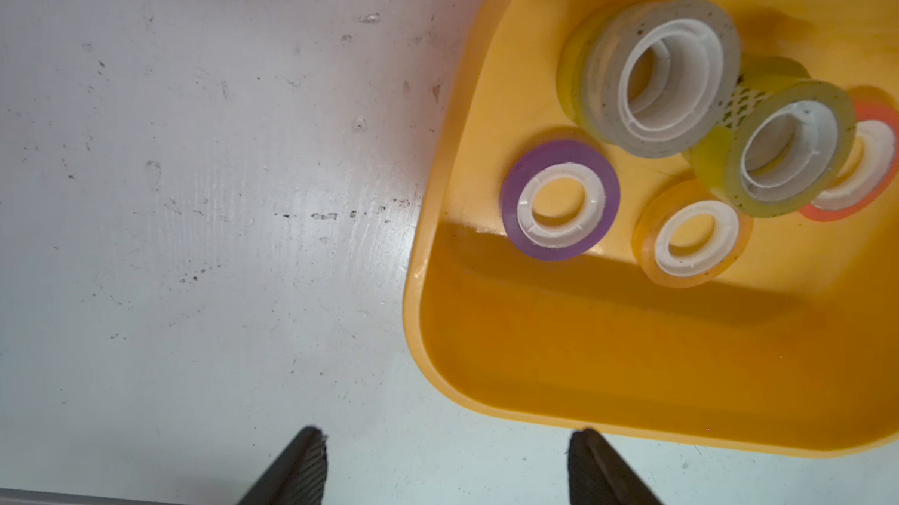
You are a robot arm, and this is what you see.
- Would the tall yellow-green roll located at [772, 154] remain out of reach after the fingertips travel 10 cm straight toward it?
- yes
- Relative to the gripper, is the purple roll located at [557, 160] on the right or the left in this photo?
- right
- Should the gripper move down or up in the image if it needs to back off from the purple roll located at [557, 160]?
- down
